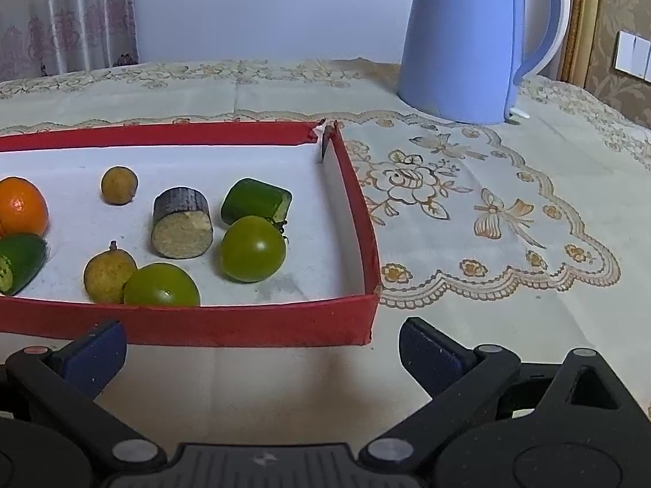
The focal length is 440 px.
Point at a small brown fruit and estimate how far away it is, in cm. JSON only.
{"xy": [120, 185], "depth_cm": 28.6}
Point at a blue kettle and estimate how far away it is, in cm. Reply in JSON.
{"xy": [462, 69], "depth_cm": 43.1}
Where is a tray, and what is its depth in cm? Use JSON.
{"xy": [324, 258], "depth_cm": 25.3}
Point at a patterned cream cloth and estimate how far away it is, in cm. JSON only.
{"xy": [556, 232], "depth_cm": 27.7}
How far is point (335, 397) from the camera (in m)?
0.176
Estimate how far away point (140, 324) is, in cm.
18.5
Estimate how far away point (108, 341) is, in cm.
11.2
